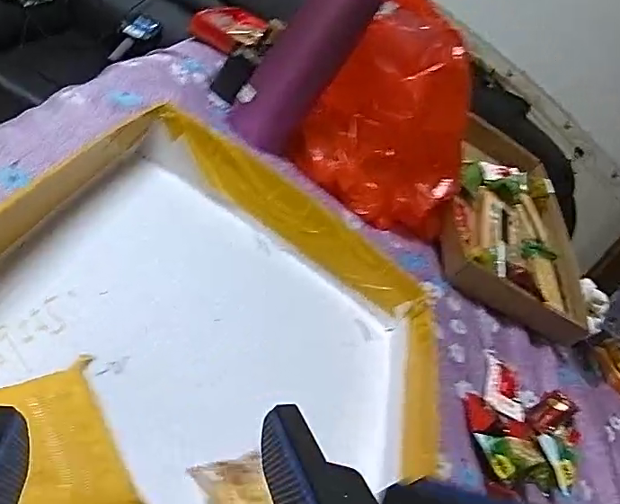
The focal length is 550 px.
Relative to the camera, the tray seen at <419, 368> sits at a depth of 33.8 cm.
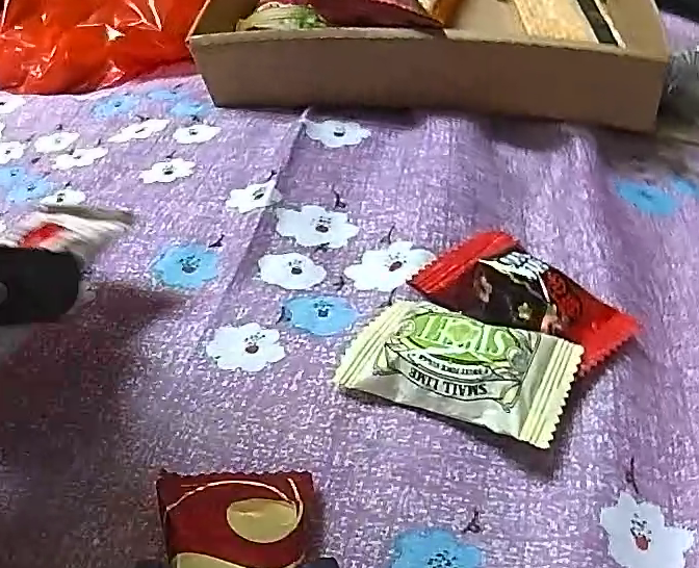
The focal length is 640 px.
Relative to the camera, the red wrapped candy seen at <522, 298> sits at a depth of 17.0 cm.
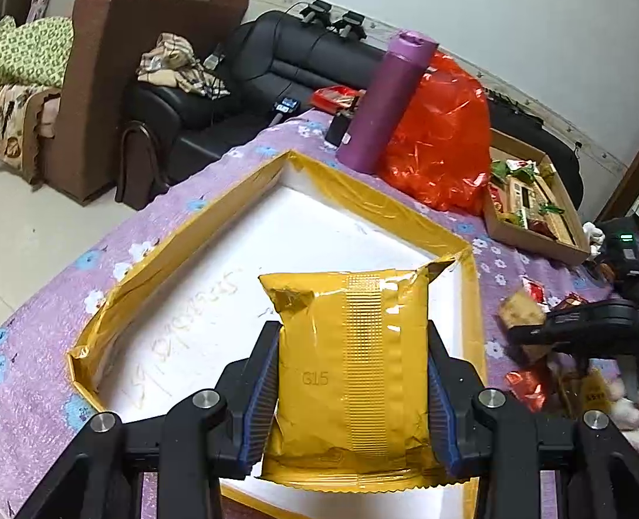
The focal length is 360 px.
Relative to the camera, the red plastic bag seen at <442, 138> sits at a depth of 48.2 cm.
